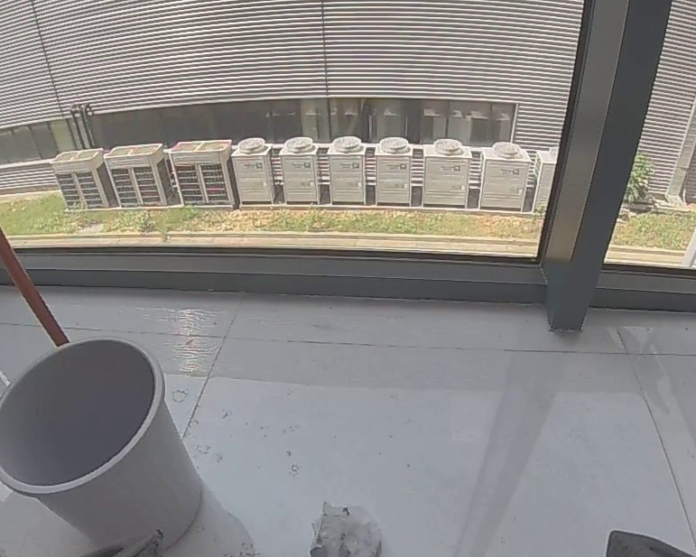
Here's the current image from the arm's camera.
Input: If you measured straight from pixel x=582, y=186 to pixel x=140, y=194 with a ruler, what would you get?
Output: 90.3 cm
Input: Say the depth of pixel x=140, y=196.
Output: 100.8 cm
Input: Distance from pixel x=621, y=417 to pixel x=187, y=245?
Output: 97.2 cm
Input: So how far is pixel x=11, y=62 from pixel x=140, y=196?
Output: 41.5 cm
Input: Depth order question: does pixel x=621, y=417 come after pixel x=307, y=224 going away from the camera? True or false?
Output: false
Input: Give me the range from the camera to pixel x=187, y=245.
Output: 107.2 cm
